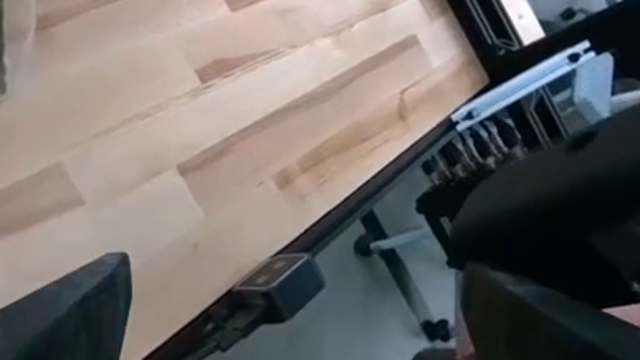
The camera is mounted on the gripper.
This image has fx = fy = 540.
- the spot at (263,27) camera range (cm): 46.3
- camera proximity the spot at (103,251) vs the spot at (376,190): spot at (103,251)
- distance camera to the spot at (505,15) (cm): 70.1
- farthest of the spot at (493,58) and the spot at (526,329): spot at (493,58)
